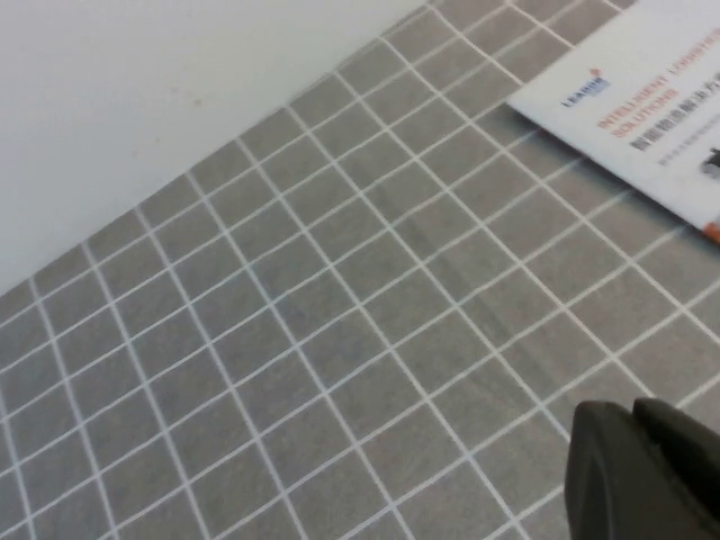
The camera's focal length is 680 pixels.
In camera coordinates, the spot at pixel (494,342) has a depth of 40.2 cm.
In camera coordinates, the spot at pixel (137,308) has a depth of 49.0 cm.
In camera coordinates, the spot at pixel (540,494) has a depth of 35.0 cm.
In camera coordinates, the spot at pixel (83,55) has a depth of 44.5 cm.
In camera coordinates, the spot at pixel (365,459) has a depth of 38.4 cm.
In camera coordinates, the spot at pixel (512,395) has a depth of 38.2 cm.
